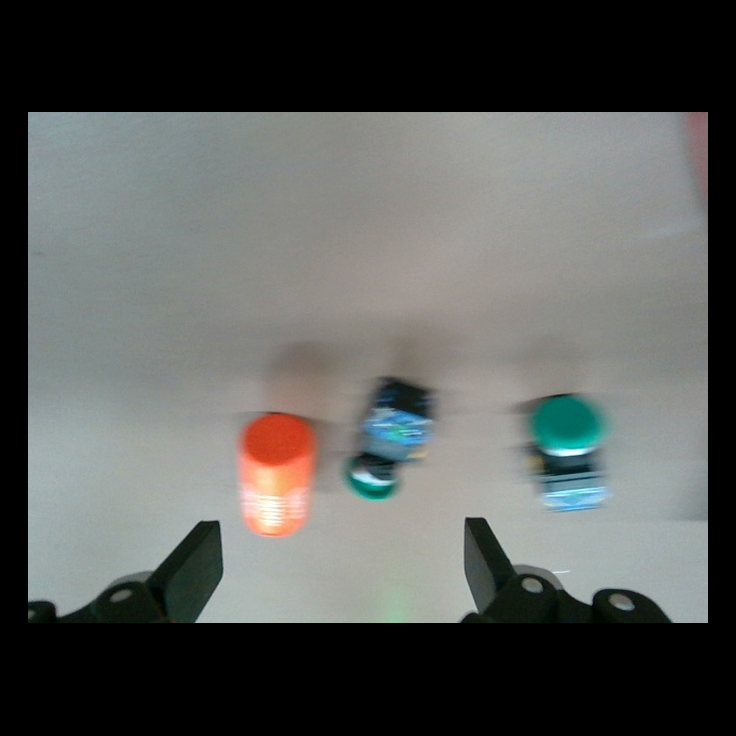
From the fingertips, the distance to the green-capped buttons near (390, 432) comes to eighty-two millimetres.
